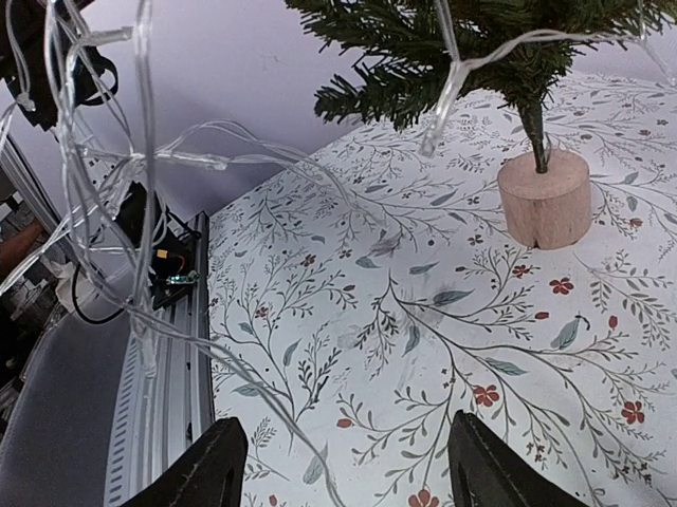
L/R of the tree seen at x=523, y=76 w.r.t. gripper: Right.
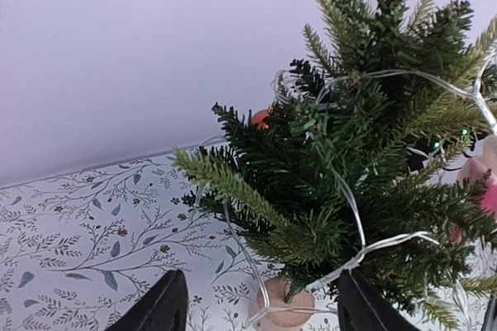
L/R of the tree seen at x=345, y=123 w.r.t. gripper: Right.
